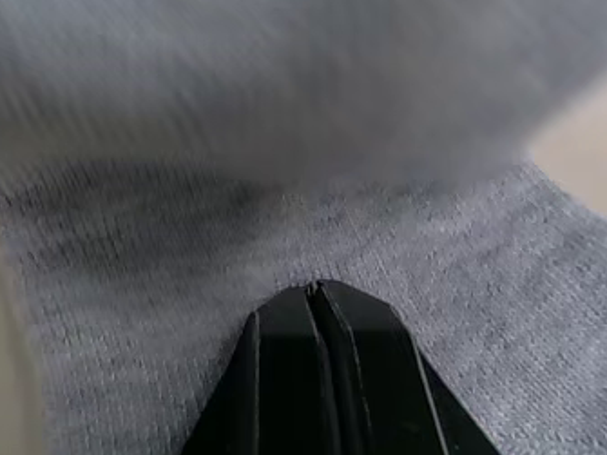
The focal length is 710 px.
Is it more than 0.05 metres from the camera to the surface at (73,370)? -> yes
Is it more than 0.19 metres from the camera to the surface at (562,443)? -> no
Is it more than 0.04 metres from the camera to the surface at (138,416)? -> yes
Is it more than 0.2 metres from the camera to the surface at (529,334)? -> no
